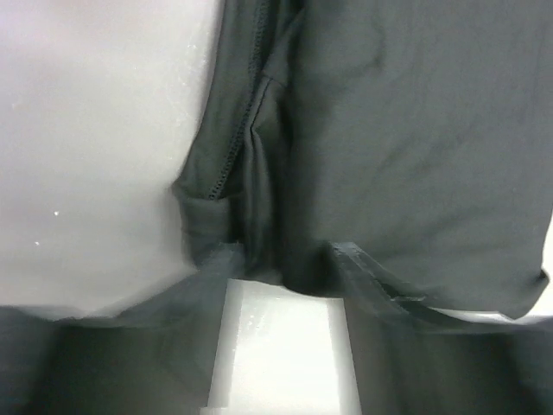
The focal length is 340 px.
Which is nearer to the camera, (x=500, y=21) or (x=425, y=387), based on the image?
(x=425, y=387)

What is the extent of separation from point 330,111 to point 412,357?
4.09 inches

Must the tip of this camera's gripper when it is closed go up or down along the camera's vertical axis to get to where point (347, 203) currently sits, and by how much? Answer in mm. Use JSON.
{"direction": "up", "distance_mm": 21}

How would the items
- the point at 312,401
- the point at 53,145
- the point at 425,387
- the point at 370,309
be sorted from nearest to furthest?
1. the point at 425,387
2. the point at 370,309
3. the point at 53,145
4. the point at 312,401

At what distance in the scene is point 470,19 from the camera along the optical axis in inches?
6.73

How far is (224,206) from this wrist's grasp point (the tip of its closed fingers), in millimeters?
33

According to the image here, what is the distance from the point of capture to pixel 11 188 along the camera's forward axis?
0.441 ft

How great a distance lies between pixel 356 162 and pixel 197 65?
8.6 cm

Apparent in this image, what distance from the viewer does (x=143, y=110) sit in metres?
0.149

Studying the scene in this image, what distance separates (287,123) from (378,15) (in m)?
0.059

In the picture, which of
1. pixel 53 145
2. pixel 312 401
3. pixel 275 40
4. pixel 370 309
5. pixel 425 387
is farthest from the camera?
pixel 312 401

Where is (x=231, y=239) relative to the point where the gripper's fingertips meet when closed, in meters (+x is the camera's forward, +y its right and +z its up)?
(0.006, -0.024, 0.005)

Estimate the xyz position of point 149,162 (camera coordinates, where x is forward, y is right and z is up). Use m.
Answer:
(0.153, -0.060, 0.021)

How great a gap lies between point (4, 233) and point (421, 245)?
18.4 cm

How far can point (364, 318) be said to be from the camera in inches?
4.05

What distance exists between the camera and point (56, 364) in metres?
0.045

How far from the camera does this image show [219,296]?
13.1 cm

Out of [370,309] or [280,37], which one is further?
[280,37]

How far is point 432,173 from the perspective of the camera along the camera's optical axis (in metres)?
0.167

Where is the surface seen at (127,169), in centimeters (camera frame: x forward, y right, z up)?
(14.9, -6.8, 1.7)

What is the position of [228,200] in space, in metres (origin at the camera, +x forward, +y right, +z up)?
(0.153, -0.024, 0.004)

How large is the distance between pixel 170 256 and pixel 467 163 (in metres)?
0.157

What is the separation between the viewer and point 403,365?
69mm

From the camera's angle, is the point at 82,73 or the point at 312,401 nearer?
the point at 82,73

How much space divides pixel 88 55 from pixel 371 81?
0.120 m

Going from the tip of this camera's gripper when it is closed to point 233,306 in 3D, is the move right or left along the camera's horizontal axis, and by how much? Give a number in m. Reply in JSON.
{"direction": "left", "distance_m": 0.026}

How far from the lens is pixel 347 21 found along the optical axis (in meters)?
0.138
